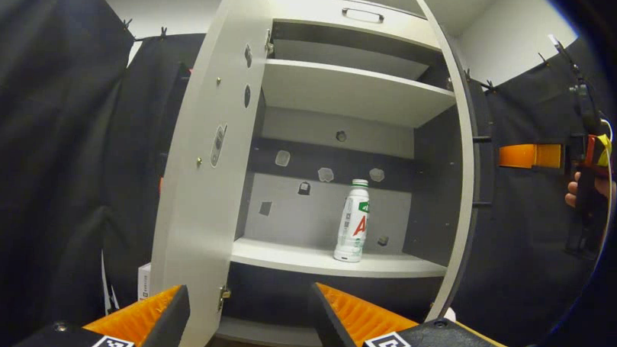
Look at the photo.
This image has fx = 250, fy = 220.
**Question:** Checking: how far is the bottle @ 352,220 from my camera right now?
1. 513 mm
2. 752 mm
3. 1616 mm
4. 1103 mm
**Answer:** 1

**Question:** What distance separates the cabinet @ 359,92 from the camera?
1. 406 mm
2. 283 mm
3. 582 mm
**Answer:** 3

**Question:** What depth would a depth sensor at the camera report for the point at 310,103?
1. 682 mm
2. 415 mm
**Answer:** 1

**Question:** Distance from camera to the point at 163,87: does it exceed 1400 mm?
1. Yes
2. No
**Answer:** 2

**Question:** Next, the distance between the bottle @ 352,220 and the cabinet @ 359,92.
1. 351 mm
2. 237 mm
**Answer:** 1

**Question:** What is the distance between the point at 310,103 and the point at 300,49, measured point to point?
1. 187 mm
2. 97 mm
**Answer:** 1

